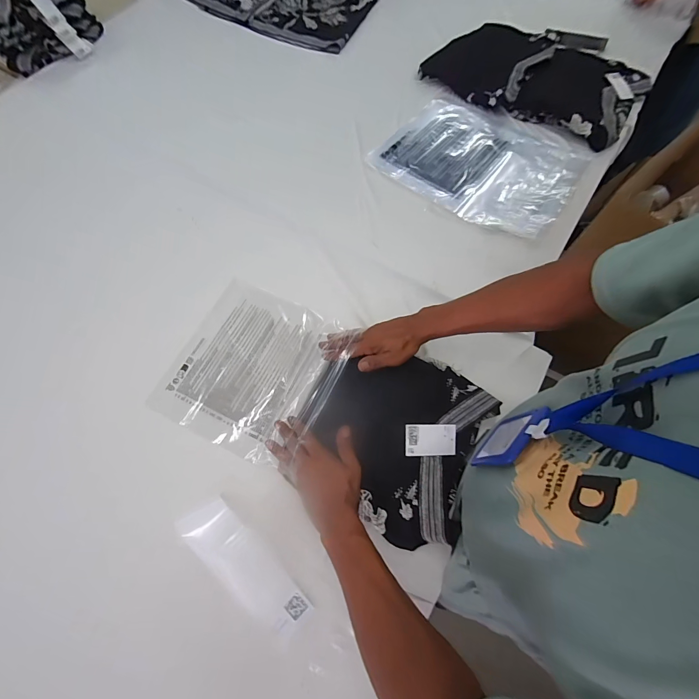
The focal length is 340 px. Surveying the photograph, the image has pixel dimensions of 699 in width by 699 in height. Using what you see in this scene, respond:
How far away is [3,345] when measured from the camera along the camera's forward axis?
2.701ft

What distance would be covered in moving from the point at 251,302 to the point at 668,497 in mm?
639

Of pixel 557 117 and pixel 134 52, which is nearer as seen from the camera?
pixel 557 117

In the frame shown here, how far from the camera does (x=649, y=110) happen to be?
1110mm

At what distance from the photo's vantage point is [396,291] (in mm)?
658

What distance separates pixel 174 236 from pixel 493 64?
912mm

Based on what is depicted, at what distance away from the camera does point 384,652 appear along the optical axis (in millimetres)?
297

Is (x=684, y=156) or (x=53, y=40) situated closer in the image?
(x=684, y=156)

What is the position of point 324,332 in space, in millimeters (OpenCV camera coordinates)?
(-46, -32, 629)

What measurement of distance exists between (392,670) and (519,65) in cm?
117.6

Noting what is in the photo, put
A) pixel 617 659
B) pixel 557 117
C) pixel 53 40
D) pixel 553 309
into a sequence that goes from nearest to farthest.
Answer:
pixel 617 659
pixel 553 309
pixel 557 117
pixel 53 40

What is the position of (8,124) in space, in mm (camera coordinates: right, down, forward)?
(-878, -579, 873)

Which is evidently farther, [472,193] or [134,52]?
[134,52]

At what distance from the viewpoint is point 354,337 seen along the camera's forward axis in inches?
22.51

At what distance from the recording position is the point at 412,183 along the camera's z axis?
0.75 meters

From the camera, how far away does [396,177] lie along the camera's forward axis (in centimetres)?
75.3

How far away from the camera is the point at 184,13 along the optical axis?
3.597 ft

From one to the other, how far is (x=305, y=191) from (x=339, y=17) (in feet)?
2.26

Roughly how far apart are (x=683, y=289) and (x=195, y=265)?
0.85m

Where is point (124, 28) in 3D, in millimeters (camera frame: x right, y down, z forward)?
(-697, -992, 1049)

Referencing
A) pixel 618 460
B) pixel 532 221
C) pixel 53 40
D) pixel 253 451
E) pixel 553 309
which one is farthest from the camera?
pixel 53 40

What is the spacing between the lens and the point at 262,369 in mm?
617

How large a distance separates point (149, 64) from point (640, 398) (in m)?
1.43
